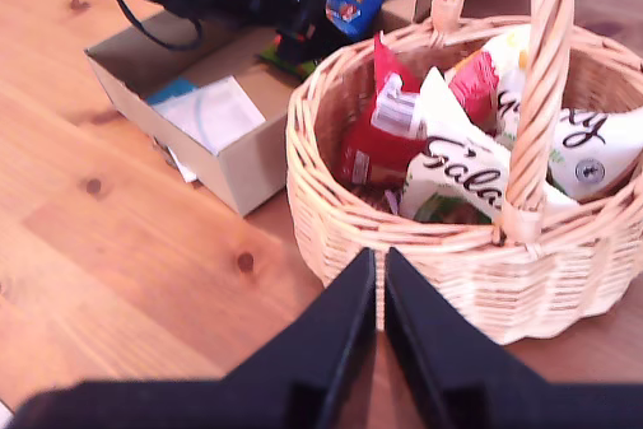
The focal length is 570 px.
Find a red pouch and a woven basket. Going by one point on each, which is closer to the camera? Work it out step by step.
Red pouch: pixel (380, 144), depth ≈ 35.9 cm
Woven basket: pixel (523, 275), depth ≈ 27.2 cm
Depths: 27.2 < 35.9
Closer to the camera: woven basket
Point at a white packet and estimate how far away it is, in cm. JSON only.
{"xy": [461, 163], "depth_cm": 30.6}
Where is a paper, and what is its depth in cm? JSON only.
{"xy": [215, 115], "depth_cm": 49.8}
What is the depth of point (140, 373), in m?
0.349
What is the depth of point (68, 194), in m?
0.458
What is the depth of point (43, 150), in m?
0.496
